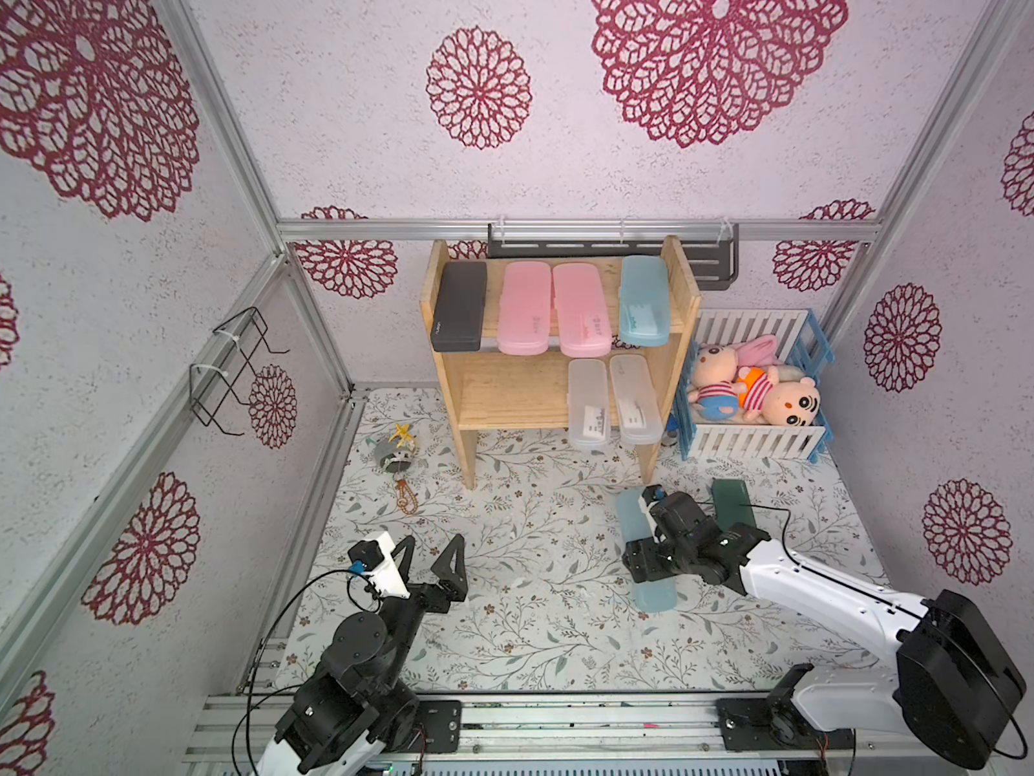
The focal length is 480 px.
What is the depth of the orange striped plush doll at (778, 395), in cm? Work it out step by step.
Physical span ≈ 13.6 cm
Opposite edges: (778, 365), (778, 425)
Span in pixels = 425 - 365 = 60 px
Depth = focal length * physical span / span in pixels = 480 * 13.6 / 60 = 108.8 cm
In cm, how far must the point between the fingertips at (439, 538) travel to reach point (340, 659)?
22.8
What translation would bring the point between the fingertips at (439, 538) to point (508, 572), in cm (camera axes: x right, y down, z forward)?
8.7, 11.0, 20.3
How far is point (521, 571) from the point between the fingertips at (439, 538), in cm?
25.8
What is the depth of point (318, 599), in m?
0.888
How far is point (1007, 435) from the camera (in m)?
0.718
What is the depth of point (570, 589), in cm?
90.1
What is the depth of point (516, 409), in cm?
90.8
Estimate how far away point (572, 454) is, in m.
1.103
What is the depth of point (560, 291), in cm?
75.3
